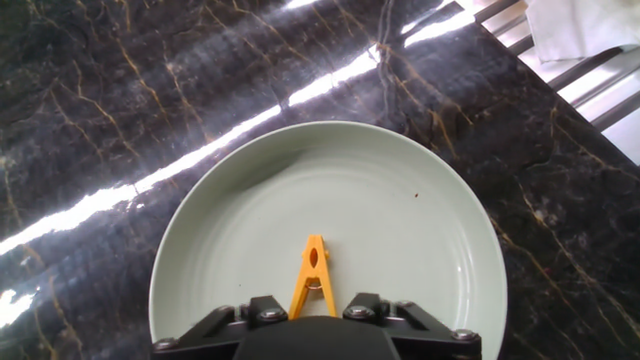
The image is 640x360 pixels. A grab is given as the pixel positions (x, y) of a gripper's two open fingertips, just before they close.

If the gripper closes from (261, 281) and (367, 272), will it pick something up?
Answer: Yes

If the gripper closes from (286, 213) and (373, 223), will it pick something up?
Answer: No

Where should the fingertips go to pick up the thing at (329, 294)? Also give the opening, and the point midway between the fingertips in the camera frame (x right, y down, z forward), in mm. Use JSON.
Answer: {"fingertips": [[280, 274], [350, 272]], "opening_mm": 43, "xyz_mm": [-5, 60, 275]}

